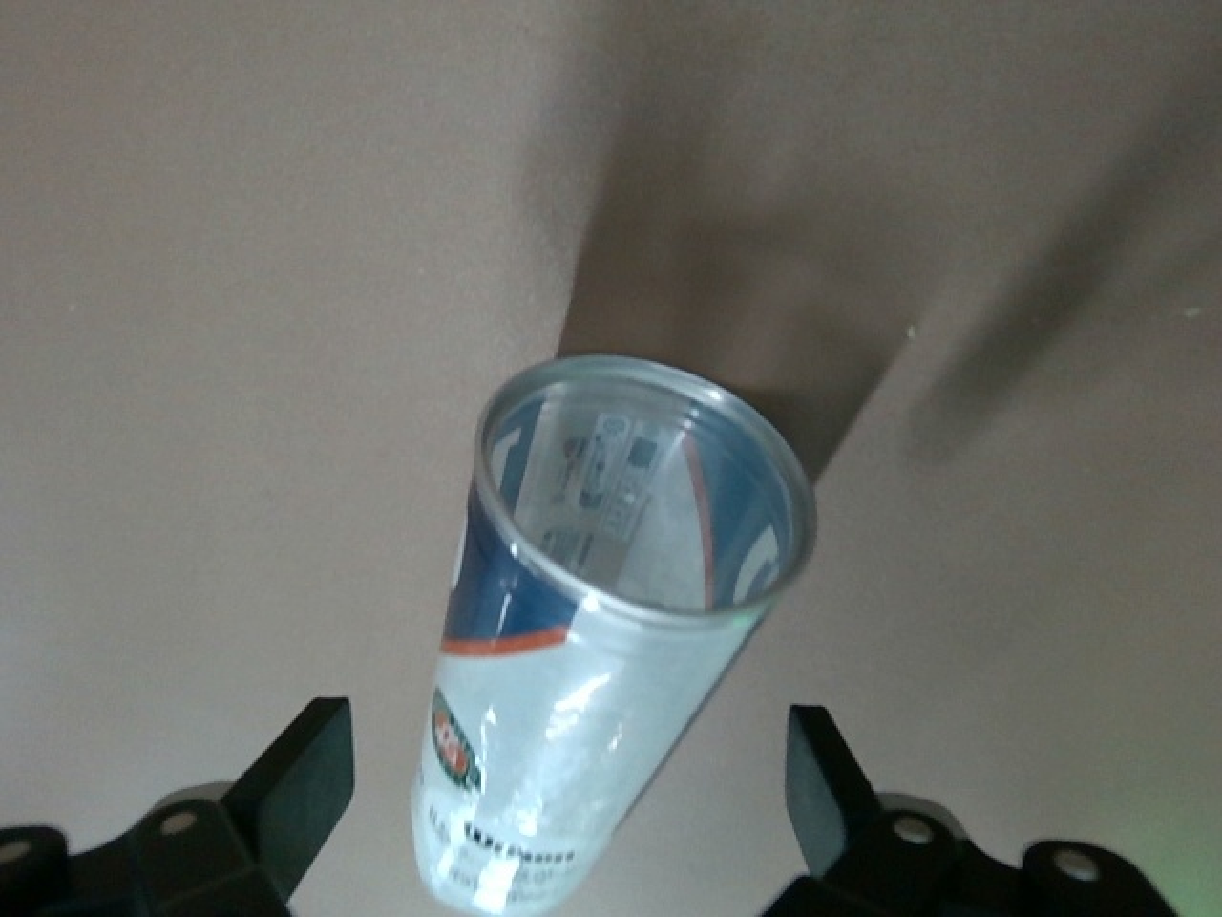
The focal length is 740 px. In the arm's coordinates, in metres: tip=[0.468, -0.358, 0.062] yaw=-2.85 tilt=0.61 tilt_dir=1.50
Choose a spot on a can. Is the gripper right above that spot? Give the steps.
Can: pixel (638, 530)
Going straight down, the gripper lands at: (571, 744)
Gap right in the picture ≈ 0.000 m
Gap up in the picture ≈ 0.002 m
Picture right, in the arm's axes = (cos(yaw), sin(yaw)) = (cos(-2.85), sin(-2.85)) = (-0.958, -0.287)
Picture up, in the arm's axes = (-sin(yaw), cos(yaw)) = (0.287, -0.958)
Move = gap right × picture right + gap up × picture up = 0.000 × (-0.958, -0.287) + 0.002 × (0.287, -0.958) = (0.001, -0.002) m
New position = tip + move = (0.468, -0.358) + (0.001, -0.002) = (0.469, -0.360) m
Distance to move = √(0.001² + (-0.002)²) = 0.002 m
Lined up (within 0.02 m)? 0.002 < 0.02, so yes
